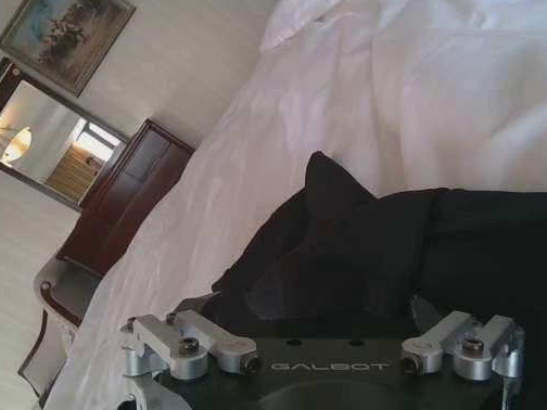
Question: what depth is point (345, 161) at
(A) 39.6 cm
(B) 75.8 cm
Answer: A

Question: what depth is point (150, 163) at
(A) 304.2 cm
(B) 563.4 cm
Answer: A

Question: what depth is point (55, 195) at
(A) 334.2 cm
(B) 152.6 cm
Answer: A

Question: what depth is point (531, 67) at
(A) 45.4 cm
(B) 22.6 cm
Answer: B

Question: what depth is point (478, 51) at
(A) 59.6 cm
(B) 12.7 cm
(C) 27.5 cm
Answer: C

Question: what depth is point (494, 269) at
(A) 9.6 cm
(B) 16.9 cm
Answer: B

